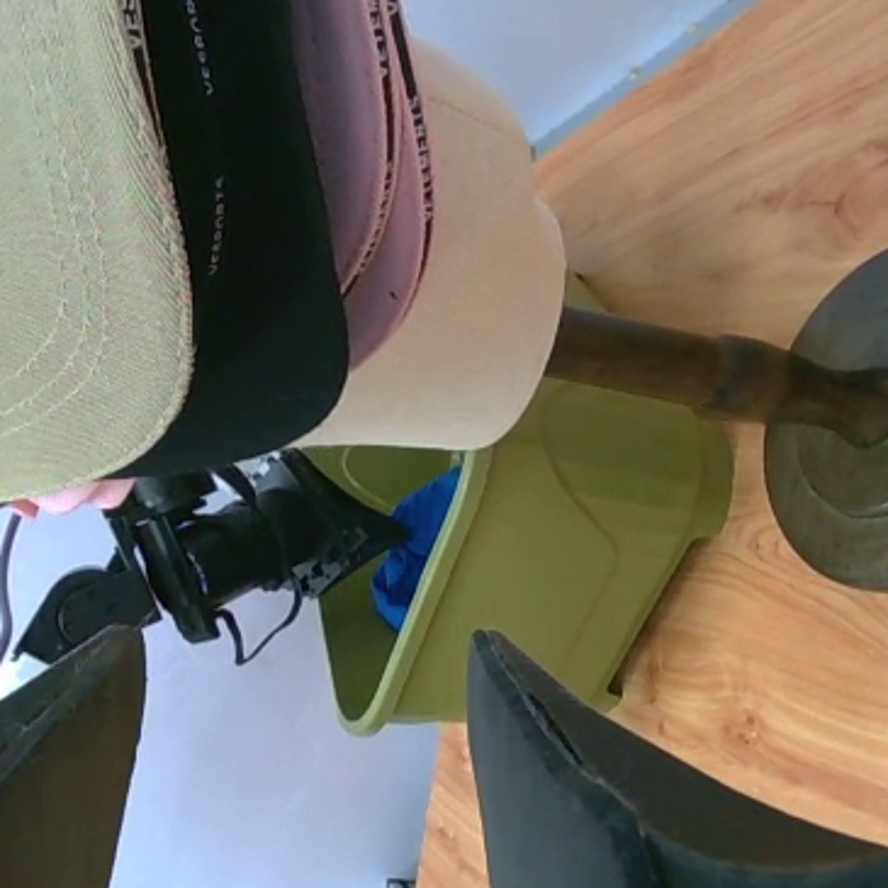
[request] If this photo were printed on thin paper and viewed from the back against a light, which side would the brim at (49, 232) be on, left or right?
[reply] Right
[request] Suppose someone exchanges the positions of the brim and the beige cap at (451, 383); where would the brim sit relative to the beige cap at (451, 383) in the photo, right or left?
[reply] Right
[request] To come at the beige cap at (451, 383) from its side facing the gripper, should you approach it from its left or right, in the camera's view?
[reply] Left
